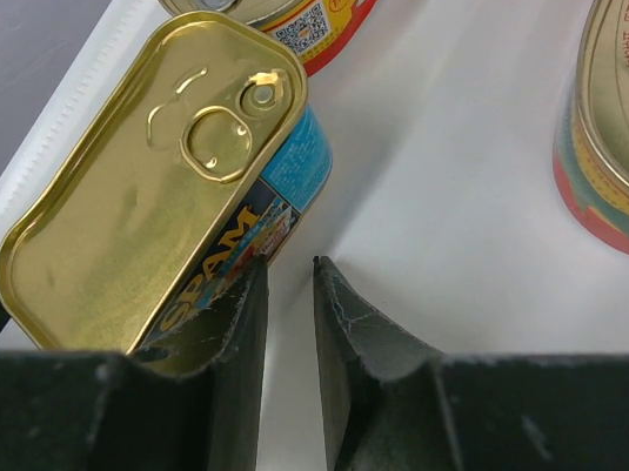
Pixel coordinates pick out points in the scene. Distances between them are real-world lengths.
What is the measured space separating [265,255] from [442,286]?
0.055 m

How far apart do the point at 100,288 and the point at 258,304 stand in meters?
0.042

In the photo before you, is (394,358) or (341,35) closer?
(394,358)

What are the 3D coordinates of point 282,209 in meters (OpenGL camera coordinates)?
(-0.009, 0.008, -0.135)

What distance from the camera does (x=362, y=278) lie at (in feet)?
0.487

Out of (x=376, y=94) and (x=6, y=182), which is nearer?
(x=376, y=94)

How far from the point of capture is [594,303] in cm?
12.8

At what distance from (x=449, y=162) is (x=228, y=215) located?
0.075 metres

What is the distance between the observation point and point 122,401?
3.2cm

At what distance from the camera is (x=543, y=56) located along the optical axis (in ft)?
0.478

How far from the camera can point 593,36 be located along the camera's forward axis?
0.105 metres

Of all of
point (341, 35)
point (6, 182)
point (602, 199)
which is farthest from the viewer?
point (6, 182)

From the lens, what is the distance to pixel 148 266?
113 millimetres

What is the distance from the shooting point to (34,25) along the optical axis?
45.7cm

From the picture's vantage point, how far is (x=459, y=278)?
0.140 meters

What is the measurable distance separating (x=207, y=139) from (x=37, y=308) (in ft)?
0.210

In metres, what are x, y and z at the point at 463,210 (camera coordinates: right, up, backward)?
(0.046, 0.008, -0.144)

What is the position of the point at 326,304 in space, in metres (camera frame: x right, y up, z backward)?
(0.003, -0.016, -0.104)

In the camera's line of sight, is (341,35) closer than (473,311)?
No

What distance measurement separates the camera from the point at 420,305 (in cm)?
14.2

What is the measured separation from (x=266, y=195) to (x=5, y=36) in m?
0.476

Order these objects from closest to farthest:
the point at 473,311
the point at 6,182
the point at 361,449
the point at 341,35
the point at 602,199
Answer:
the point at 361,449 → the point at 602,199 → the point at 473,311 → the point at 341,35 → the point at 6,182
